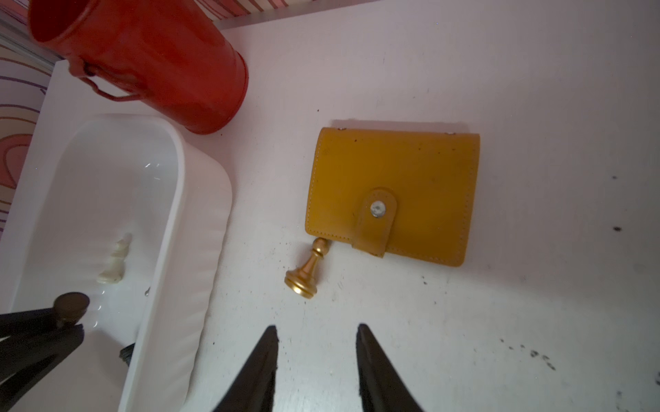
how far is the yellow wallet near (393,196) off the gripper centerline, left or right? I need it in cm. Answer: Right 4.7 centimetres
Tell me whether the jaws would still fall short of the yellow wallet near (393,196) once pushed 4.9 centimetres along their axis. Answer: Yep
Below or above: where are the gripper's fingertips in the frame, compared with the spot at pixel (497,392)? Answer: Above
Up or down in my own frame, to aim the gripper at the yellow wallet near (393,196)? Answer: Up
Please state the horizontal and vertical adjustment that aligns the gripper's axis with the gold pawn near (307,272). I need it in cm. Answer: Left 0.9 centimetres, down 2.6 centimetres
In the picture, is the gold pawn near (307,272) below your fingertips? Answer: Nope
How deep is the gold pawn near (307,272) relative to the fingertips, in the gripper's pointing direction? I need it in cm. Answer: 6.5 centimetres
